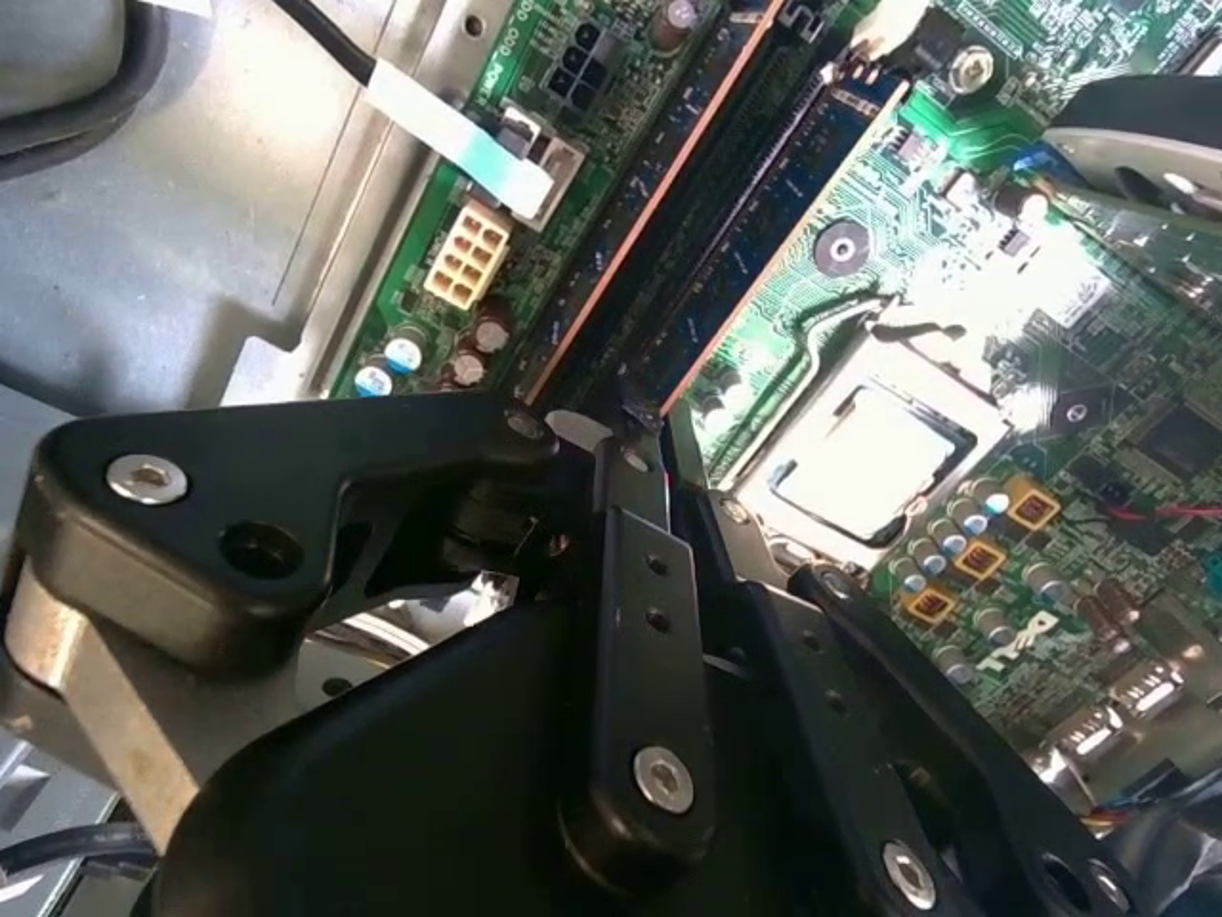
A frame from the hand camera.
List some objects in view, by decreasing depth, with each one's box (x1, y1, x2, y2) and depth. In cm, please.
- green motherboard: [332, 0, 1222, 753]; 21.0 cm
- black cable with label: [0, 0, 168, 180]; 15.1 cm
- blue RAM stick: [619, 71, 909, 411]; 12.8 cm

